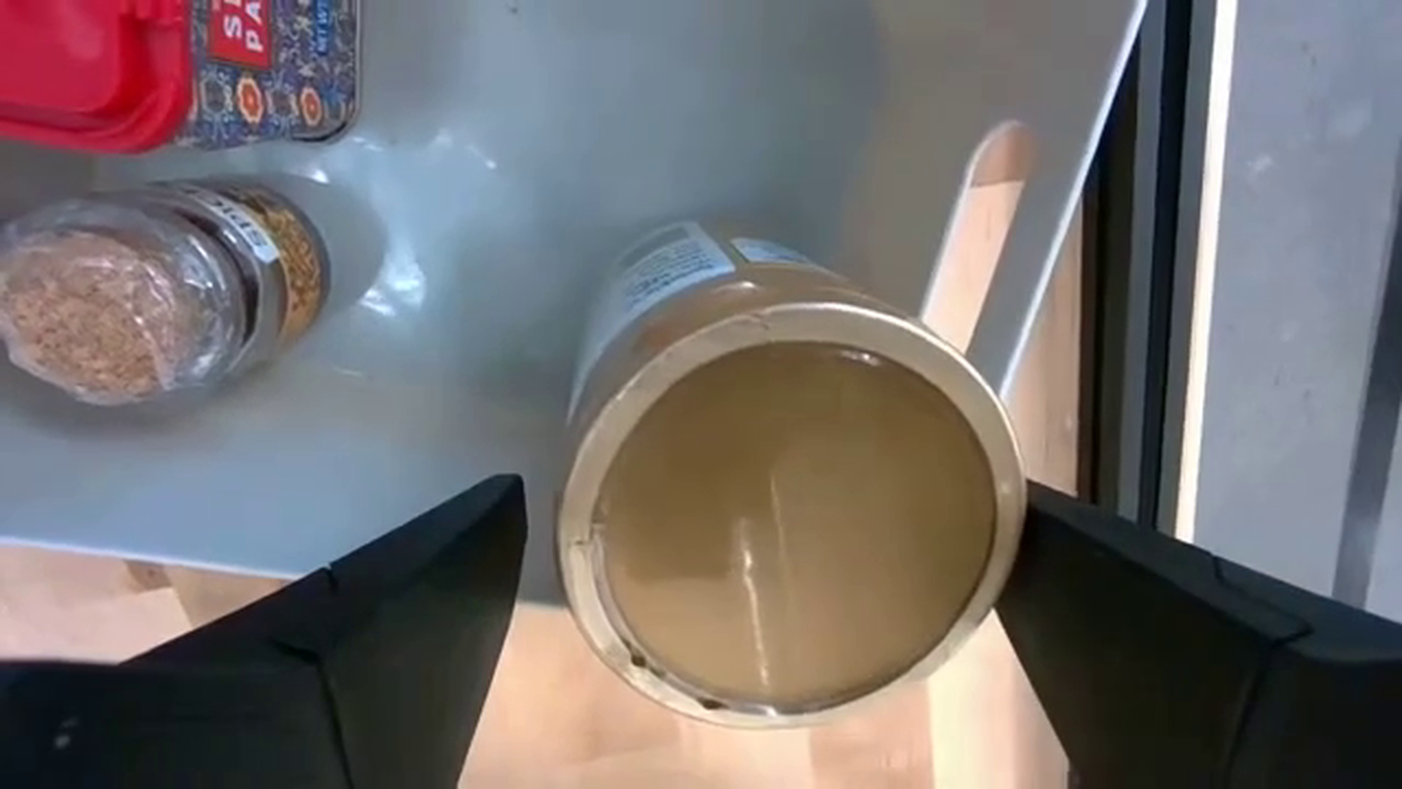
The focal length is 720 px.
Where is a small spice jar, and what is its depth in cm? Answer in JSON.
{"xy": [163, 277], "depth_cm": 11.8}
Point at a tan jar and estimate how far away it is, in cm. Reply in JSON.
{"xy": [796, 494], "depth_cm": 8.8}
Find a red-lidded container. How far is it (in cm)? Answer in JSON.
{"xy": [134, 75], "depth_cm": 9.3}
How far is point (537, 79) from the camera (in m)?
0.171
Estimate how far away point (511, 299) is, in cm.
18.5
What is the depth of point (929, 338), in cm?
8.2
